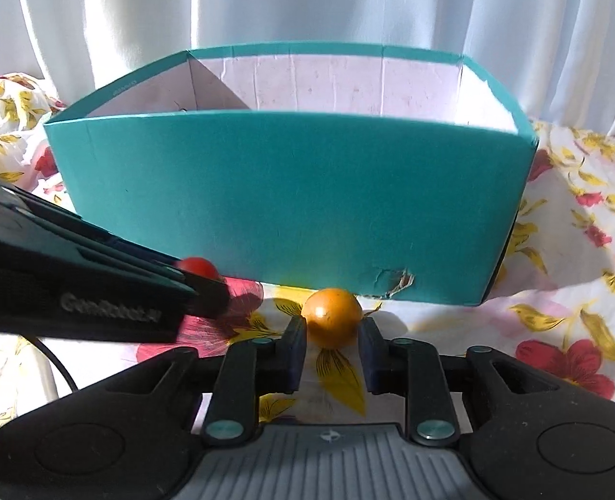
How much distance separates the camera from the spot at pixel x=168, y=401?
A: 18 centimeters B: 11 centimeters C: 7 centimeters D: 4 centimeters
C
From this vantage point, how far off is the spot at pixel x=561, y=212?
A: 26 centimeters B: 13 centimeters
A
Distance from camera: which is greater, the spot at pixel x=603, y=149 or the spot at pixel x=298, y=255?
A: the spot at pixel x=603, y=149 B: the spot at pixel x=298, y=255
A
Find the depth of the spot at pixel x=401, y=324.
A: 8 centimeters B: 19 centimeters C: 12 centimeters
B
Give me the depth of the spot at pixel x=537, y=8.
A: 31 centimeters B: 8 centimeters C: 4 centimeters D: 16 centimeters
A
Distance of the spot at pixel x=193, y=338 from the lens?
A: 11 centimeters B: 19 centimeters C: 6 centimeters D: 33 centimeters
B
